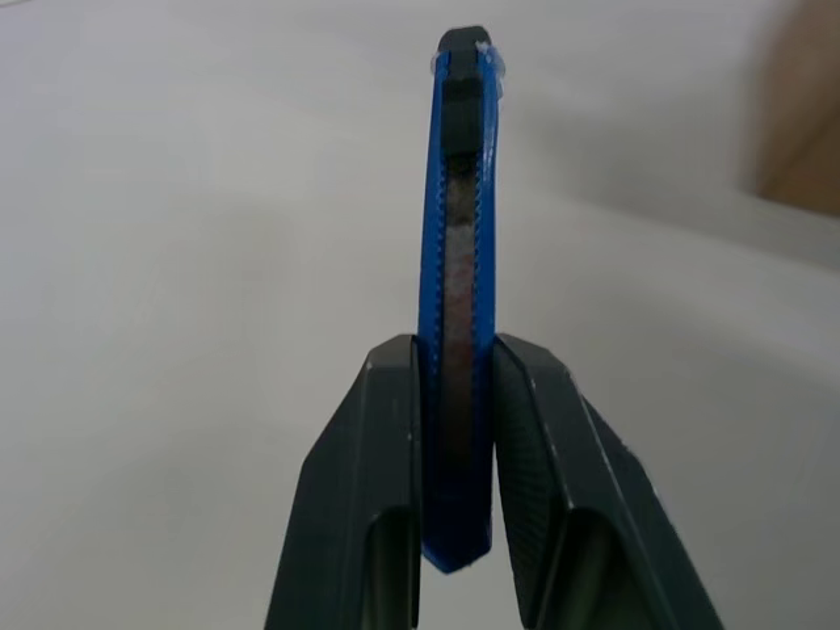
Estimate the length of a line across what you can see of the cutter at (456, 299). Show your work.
Physical size ≈ 1.4 cm
Edges: (419, 298), (494, 300)
Size in pixels = √((494 - 419)² + (300 - 298)²) = 75 px
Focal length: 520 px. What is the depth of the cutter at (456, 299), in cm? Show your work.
Distance from the camera = focal length · physical size / size in pixels = 520 · 1.4 / 75 = 9.7 cm
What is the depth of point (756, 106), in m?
0.216
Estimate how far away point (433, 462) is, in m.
0.084
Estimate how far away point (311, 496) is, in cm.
6.1
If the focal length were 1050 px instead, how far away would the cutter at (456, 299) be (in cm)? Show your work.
Distance from the camera = focal length · physical size / size in pixels = 1050 · 1.4 / 75 = 19.6 cm
